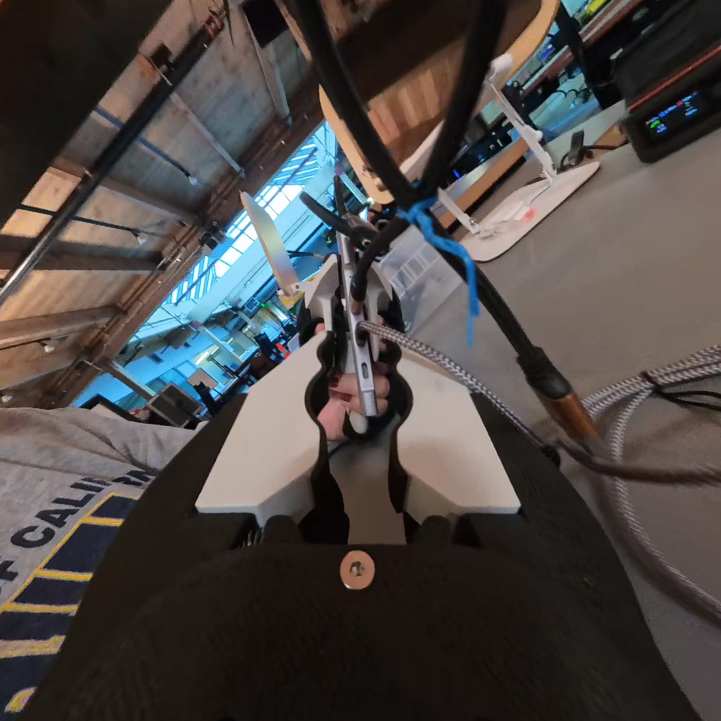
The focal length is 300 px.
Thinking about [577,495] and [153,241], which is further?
[153,241]

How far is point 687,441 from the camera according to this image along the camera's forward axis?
0.116 meters

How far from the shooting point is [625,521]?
11.3 centimetres

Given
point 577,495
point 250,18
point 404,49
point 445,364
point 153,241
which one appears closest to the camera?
point 577,495

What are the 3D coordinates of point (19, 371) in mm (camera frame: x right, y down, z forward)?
(-4753, 149, 4214)

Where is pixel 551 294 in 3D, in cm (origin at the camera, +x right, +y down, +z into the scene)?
(15.8, -5.5, 25.0)

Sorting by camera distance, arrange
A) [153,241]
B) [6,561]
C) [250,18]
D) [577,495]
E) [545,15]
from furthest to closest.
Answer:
[153,241] → [250,18] → [545,15] → [6,561] → [577,495]

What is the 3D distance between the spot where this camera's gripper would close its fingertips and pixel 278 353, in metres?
4.756

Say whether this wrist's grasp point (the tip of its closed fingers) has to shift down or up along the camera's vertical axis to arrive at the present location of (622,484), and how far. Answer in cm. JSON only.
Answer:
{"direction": "down", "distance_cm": 6.3}

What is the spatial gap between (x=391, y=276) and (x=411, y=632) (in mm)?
388

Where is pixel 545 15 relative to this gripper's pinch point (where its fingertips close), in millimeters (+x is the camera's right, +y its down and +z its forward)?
(183, -326, 145)

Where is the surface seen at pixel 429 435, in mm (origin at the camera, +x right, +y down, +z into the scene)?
(18, 20, 80)

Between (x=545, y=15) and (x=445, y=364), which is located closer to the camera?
(x=445, y=364)

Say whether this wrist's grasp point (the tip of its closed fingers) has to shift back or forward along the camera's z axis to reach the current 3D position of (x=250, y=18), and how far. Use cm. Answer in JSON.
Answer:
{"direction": "forward", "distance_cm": 47.4}

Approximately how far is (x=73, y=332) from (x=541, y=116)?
23.193 feet

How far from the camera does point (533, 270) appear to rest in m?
0.300

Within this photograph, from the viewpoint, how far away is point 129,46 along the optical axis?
163.0 centimetres

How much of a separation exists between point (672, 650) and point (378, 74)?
61.6 cm

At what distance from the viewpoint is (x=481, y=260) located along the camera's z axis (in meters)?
0.420

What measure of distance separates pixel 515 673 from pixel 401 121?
57.4cm

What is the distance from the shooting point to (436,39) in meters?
2.527

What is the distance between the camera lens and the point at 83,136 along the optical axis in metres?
2.750

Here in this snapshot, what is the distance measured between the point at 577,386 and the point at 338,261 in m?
0.152

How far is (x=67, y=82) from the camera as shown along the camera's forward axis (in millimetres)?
1638

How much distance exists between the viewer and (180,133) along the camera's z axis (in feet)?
12.153
